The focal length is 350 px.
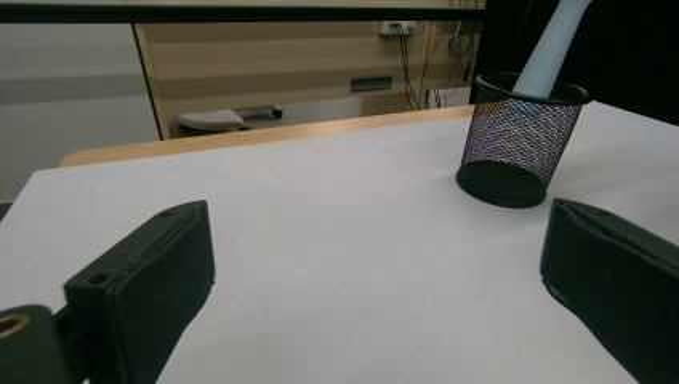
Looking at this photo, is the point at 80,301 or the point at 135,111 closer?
the point at 80,301

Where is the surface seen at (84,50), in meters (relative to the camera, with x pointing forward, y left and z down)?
(1.074, 0.798, -0.442)

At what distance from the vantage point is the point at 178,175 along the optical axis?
33.4cm

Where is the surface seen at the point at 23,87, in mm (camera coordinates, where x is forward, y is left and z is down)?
(1055, 968, -321)

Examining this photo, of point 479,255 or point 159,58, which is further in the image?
point 159,58

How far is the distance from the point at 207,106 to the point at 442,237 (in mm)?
1298

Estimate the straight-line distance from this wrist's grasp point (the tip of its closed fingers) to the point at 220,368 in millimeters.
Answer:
120

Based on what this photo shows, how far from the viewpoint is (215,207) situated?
0.953 feet

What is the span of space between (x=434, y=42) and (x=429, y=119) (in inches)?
45.87

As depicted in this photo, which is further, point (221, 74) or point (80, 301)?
point (221, 74)

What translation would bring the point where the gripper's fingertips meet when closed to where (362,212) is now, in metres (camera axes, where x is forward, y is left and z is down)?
(0.179, -0.009, 0.009)

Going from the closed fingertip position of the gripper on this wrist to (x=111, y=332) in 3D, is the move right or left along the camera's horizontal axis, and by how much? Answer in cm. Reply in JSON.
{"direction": "left", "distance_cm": 4.7}

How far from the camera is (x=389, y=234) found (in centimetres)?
26.8

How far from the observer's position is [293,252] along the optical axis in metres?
0.246

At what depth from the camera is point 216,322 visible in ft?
0.636

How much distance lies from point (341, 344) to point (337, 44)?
140.9cm

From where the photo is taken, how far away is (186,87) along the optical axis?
128.7cm

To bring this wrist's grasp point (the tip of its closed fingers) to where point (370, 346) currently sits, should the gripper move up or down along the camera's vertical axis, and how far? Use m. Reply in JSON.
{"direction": "down", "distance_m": 0.075}

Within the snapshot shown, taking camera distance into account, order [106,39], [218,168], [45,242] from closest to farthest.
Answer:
[45,242]
[218,168]
[106,39]

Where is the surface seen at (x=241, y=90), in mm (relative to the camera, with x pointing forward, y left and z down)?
(1376, 394, -404)

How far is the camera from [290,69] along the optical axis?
1408 mm

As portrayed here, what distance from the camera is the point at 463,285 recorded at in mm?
225

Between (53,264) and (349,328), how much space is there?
0.198 m

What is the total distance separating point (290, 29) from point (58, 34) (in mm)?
728

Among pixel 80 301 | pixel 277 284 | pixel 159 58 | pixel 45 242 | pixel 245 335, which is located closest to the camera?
pixel 80 301

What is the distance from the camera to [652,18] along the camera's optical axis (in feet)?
2.964

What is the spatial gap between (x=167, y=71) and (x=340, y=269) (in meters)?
1.267
